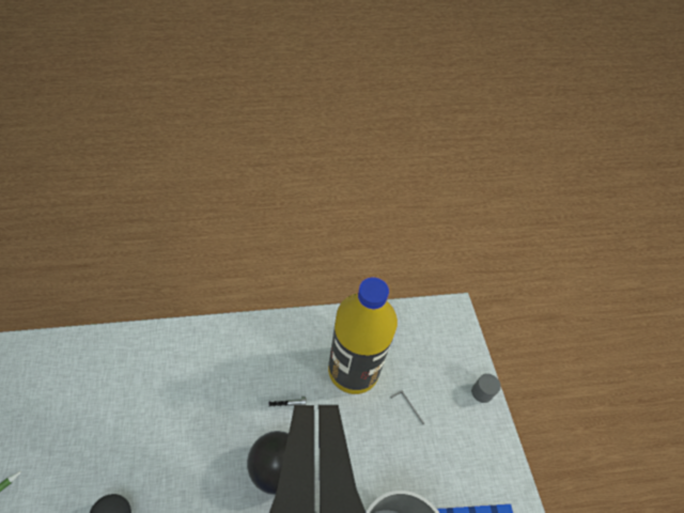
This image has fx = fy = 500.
the bolt at x=289, y=402 camera depth	24.4 inches
the ball at x=267, y=461 camera depth	20.7 inches
the bottle at x=361, y=338 camera depth	20.9 inches
the cylinder at x=485, y=388 camera depth	25.0 inches
the hex key at x=408, y=403 camera depth	25.4 inches
the surface at x=150, y=262 camera depth	64.2 inches
straight-line distance the surface at x=549, y=392 to the bolt at x=289, y=402	44.0 inches
additional distance the surface at x=206, y=167 beyond the surface at x=48, y=469	53.2 inches
